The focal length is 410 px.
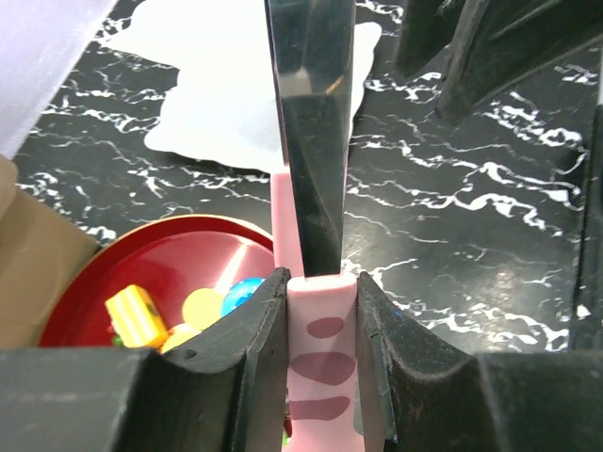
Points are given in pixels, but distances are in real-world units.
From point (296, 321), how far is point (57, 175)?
535 millimetres

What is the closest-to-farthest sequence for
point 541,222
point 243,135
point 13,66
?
point 541,222 → point 243,135 → point 13,66

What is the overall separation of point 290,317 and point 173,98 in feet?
1.614

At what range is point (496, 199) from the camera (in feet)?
1.430

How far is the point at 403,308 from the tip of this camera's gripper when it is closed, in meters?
0.283

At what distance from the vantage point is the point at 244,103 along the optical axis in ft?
1.774

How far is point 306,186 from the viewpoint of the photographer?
0.336 ft

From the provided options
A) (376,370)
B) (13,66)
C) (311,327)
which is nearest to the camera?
(376,370)

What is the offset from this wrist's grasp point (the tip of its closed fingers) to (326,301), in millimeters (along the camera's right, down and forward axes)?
(0, 3, -31)

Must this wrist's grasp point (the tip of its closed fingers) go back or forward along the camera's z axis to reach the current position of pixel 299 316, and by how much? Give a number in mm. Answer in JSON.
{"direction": "back", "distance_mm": 28}

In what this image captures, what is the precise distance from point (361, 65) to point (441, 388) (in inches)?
21.42

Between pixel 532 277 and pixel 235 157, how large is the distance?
35.7cm

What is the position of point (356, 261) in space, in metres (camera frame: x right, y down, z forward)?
(0.060, 0.038, 0.435)

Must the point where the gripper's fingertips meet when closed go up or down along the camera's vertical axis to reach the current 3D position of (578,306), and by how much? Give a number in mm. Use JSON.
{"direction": "down", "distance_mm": 61}

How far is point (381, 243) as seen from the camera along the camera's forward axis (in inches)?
17.25

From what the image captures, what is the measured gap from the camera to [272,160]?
0.493 m

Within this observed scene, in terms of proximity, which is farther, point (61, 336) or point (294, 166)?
point (61, 336)

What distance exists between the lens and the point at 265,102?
1.750ft

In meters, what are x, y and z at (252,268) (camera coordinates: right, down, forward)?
(-0.052, 0.047, 0.446)

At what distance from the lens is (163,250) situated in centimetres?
47.4

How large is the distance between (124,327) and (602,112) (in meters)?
0.576

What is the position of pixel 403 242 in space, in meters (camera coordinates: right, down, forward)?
(0.111, 0.018, 0.435)

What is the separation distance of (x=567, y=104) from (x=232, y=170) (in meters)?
0.414

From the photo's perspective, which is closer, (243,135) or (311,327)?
(311,327)

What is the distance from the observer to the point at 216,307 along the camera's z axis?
42.8 centimetres

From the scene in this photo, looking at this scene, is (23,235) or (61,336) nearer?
(23,235)

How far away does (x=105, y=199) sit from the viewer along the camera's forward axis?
20.42 inches
